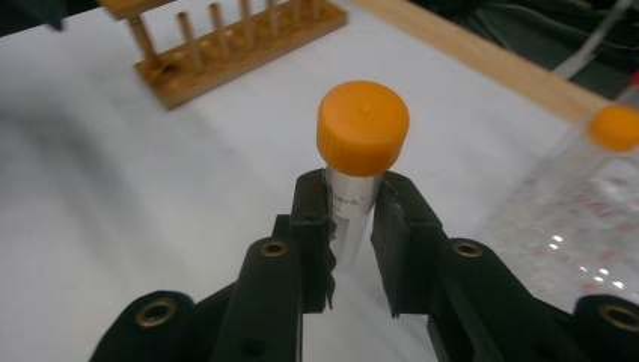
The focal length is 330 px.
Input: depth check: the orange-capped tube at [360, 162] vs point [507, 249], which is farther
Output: point [507, 249]
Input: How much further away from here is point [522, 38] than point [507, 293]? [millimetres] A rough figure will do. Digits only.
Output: 1402
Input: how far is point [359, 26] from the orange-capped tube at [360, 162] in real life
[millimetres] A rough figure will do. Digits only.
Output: 380
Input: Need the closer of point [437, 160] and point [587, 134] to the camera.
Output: point [587, 134]
